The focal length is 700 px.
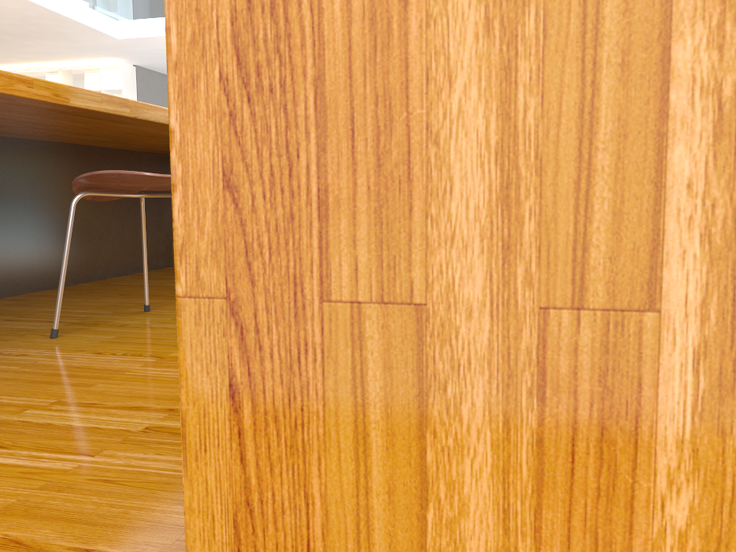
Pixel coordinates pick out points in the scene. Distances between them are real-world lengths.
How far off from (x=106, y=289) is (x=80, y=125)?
75 centimetres

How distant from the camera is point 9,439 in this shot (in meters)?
0.99

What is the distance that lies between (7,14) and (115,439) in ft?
27.7

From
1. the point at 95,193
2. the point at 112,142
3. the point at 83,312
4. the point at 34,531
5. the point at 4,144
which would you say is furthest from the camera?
the point at 112,142

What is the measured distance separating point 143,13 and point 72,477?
29.5 ft

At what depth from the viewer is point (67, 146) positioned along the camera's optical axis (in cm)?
273

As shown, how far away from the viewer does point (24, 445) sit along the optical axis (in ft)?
3.17

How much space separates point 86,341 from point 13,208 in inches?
41.7

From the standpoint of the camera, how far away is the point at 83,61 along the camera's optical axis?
10.1 metres

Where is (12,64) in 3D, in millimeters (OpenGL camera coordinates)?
(-5279, 3125, -10368)

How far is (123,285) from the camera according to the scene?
2759 millimetres

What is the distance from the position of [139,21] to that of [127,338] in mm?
8003

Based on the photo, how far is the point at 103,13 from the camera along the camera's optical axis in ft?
29.1

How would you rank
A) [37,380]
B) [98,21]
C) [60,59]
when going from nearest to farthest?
1. [37,380]
2. [98,21]
3. [60,59]

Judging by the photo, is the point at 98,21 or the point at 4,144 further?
the point at 98,21

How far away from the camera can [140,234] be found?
323 centimetres

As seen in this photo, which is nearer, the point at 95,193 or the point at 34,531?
the point at 34,531

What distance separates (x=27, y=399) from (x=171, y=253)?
7.77 ft

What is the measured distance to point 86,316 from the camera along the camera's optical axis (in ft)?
6.68

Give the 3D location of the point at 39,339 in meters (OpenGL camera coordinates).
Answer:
(-0.80, -0.15, -1.70)

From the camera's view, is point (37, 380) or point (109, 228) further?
point (109, 228)

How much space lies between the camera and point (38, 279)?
2593mm

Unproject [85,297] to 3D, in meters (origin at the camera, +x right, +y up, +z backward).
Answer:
(-0.98, -0.07, -2.43)
